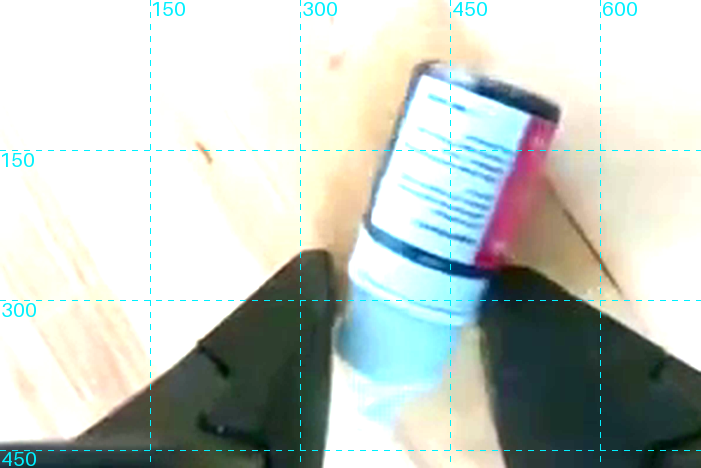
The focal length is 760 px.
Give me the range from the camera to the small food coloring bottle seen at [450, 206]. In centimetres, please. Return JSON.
{"estimate_cm": 9}

